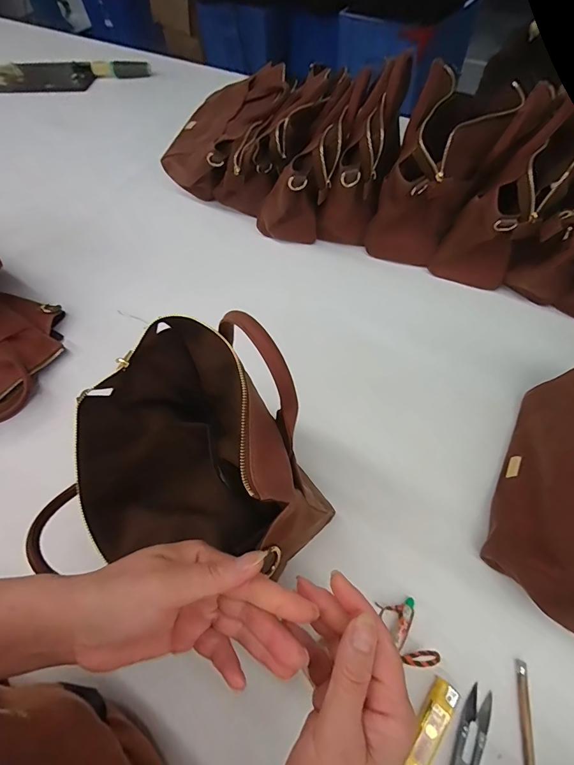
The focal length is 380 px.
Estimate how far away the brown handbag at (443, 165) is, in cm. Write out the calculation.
Edge pixels: (452, 72), (374, 257)
Real span ≈ 31.8 cm
Span in the image = √((452 − 374)² + (257 − 72)²) = 201 px
Distance from the camera = focal length × real span / span in the image = 380 × 31.8 / 201 = 60.1 cm
